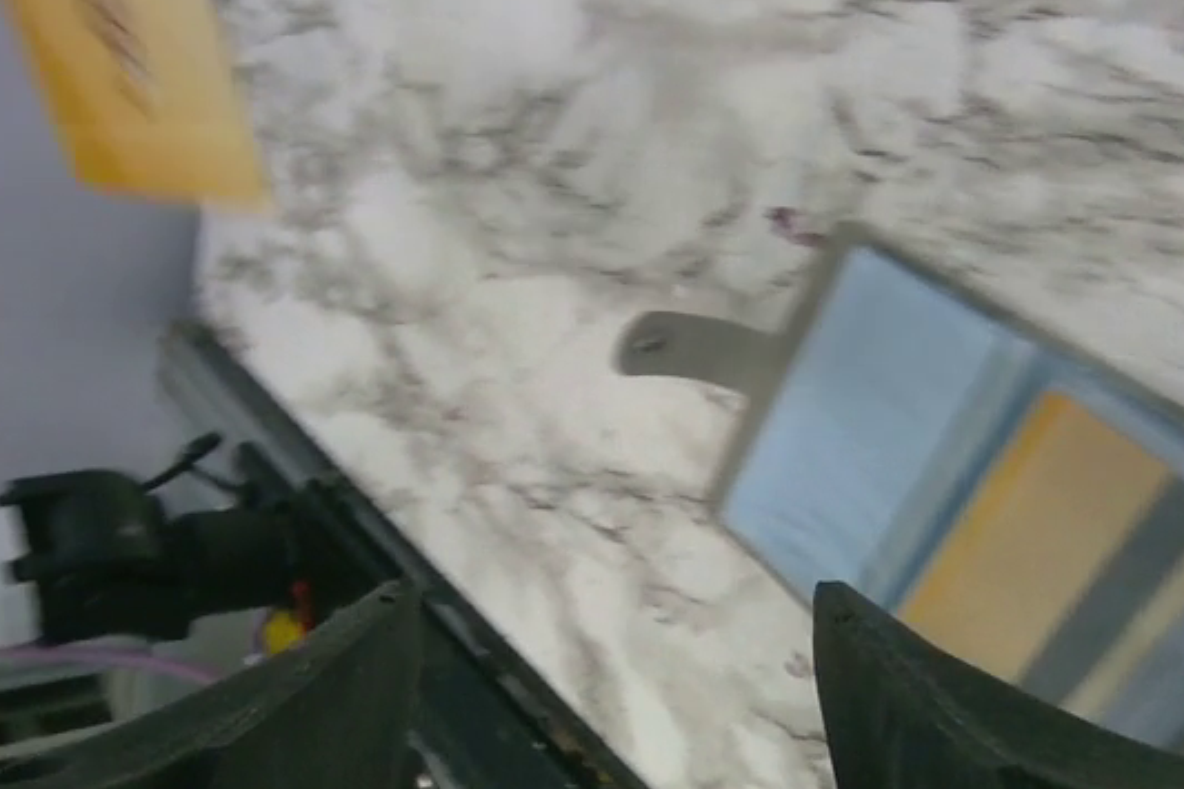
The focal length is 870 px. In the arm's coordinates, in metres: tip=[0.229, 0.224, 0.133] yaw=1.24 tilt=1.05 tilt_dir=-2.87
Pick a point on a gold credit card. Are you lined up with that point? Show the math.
Gold credit card: at (118, 23)
Going straight down, the gripper lands at: (930, 534)
Gap right in the image ≈ -0.070 m
Gap up in the image ≈ 0.103 m
Image right, in the arm's axes = (cos(yaw), sin(yaw)) = (cos(1.24), sin(1.24)) = (0.325, 0.946)
Image up, in the arm's axes = (-sin(yaw), cos(yaw)) = (-0.946, 0.325)
Move = gap right × image right + gap up × image up = -0.070 × (0.325, 0.946) + 0.103 × (-0.946, 0.325) = (-0.120, -0.033) m
Target = tip + move = (0.229, 0.224) + (-0.120, -0.033) = (0.109, 0.191) m
Length of the move = √((-0.120)² + (-0.033)²) = 0.124 m
Lined up (within 0.02 m)? 0.124 ≥ 0.02, so no
